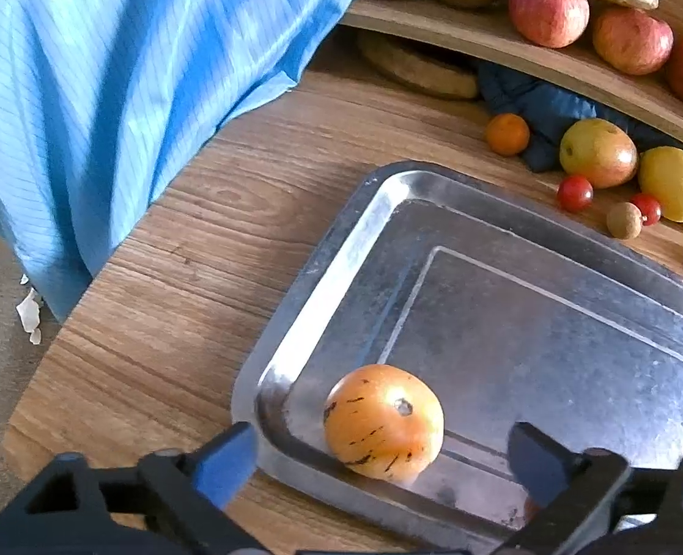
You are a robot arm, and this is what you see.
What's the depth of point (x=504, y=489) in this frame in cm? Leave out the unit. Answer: 16.6
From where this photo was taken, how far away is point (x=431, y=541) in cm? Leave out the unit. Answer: 14.1
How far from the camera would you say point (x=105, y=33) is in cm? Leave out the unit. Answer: 20.4
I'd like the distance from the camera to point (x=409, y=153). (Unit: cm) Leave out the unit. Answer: 29.4
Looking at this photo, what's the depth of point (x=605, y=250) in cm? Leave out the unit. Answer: 23.4
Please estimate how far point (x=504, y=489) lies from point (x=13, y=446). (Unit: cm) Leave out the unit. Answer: 23.0
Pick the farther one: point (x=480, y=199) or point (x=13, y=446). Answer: point (x=480, y=199)
